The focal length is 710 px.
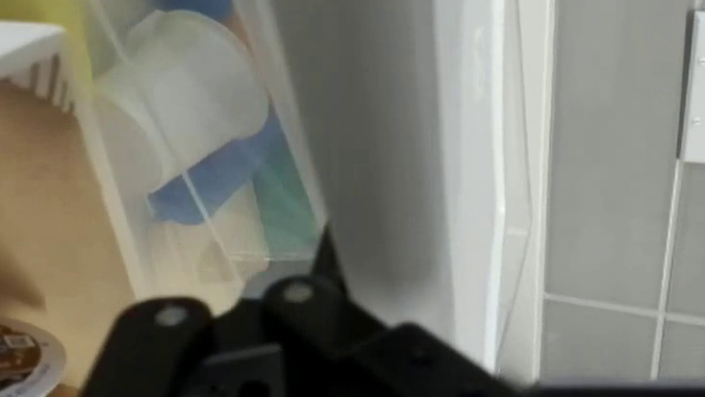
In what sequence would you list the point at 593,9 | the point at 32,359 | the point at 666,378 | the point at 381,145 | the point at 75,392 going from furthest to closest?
the point at 666,378 → the point at 593,9 → the point at 75,392 → the point at 32,359 → the point at 381,145

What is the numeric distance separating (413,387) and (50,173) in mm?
117

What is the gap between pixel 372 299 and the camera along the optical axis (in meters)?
0.133

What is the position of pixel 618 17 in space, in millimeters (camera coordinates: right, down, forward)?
(192, -130, 484)

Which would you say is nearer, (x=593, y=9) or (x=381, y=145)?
(x=381, y=145)

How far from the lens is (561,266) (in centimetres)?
59.8

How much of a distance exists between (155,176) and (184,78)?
50 mm

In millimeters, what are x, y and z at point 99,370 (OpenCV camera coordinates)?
(-34, 23, 102)

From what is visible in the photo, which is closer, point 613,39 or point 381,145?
point 381,145

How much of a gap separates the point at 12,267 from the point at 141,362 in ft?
0.368

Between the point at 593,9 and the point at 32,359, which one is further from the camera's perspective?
the point at 593,9

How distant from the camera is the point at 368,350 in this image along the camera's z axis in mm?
96

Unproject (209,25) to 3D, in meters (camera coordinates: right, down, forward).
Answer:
(-0.047, -0.058, 0.236)

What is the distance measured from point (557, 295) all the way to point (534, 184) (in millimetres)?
109

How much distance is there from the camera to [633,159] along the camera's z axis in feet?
1.730

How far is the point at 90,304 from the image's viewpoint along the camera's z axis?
0.193 metres

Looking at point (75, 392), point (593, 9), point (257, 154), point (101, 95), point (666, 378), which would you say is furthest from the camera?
point (666, 378)

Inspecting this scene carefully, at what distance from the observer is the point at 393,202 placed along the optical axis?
0.121 m

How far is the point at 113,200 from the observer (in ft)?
0.565

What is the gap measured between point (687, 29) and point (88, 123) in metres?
0.437

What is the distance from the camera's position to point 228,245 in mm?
309

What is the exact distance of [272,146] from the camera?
0.979ft
